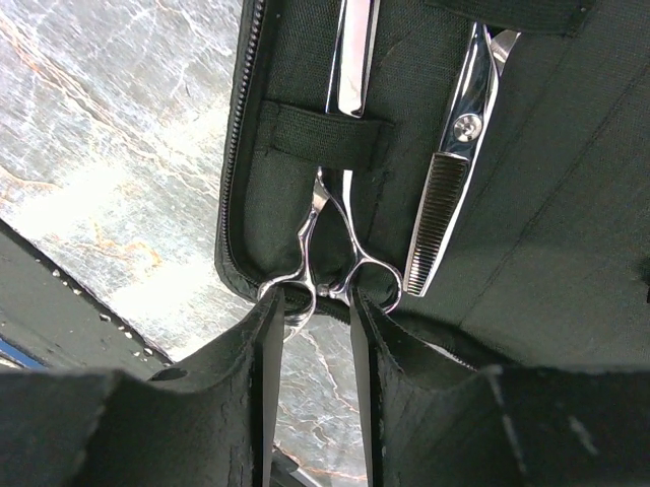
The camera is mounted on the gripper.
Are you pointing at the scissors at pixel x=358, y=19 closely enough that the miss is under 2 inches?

no

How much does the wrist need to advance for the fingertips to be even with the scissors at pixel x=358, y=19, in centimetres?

about 2.9 centimetres

